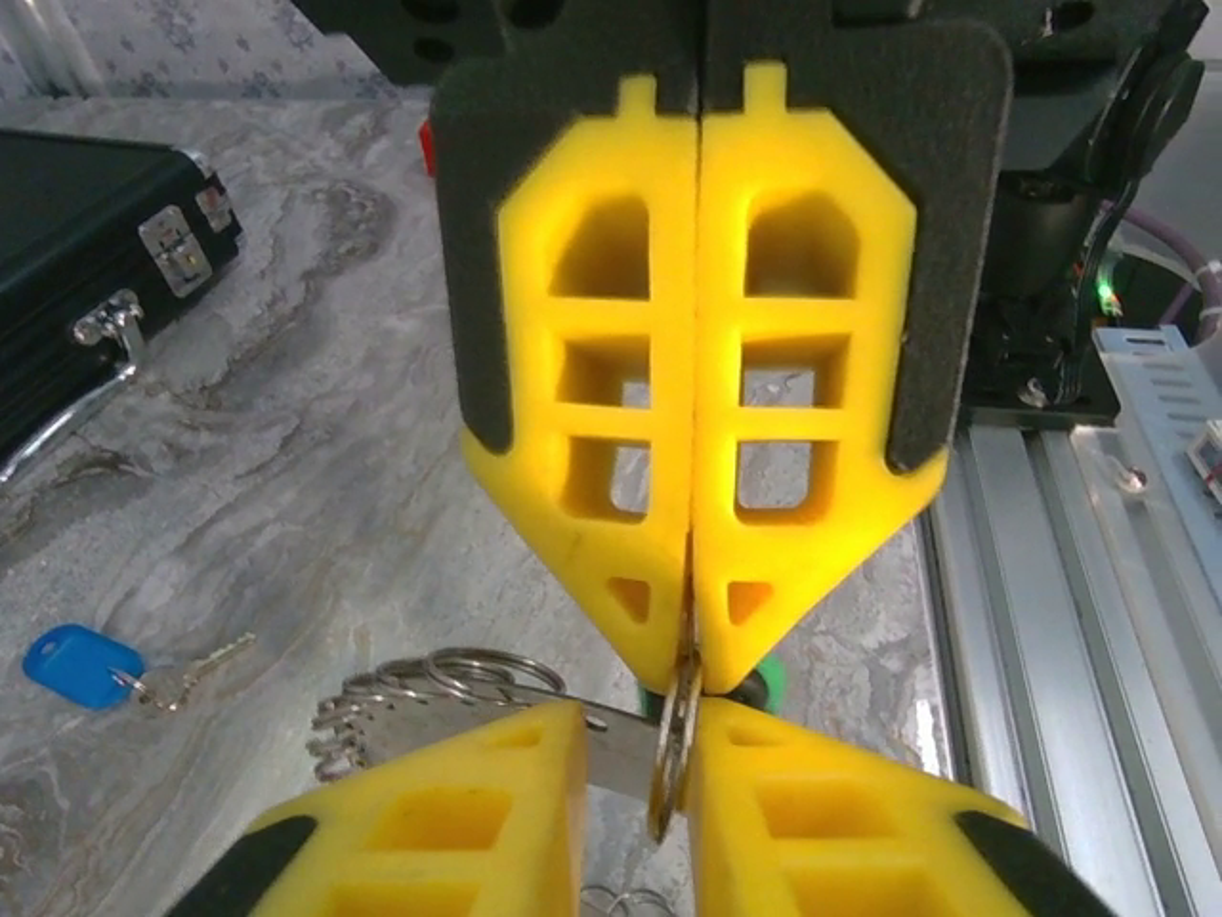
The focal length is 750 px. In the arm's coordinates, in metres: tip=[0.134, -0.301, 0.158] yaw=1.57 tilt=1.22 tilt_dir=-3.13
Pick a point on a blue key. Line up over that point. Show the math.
Blue key: at (77, 665)
Going straight down, the gripper lands at: (632, 756)
Error right in the picture ≈ -0.200 m
Error up in the picture ≈ 0.088 m
Picture right, in the arm's axes = (cos(yaw), sin(yaw)) = (cos(1.57), sin(1.57)) = (0.001, 1.000)
Picture up, in the arm's axes = (-sin(yaw), cos(yaw)) = (-1.000, 0.001)
Move = error right × picture right + error up × picture up = -0.200 × (0.001, 1.000) + 0.088 × (-1.000, 0.001) = (-0.088, -0.200) m
Goal = tip + move = (0.134, -0.301) + (-0.088, -0.200) = (0.046, -0.501) m
Length of the move = √((-0.088)² + (-0.200)²) = 0.219 m
Lined up before the move (within 0.02 m)? 0.219 ≥ 0.02, so no
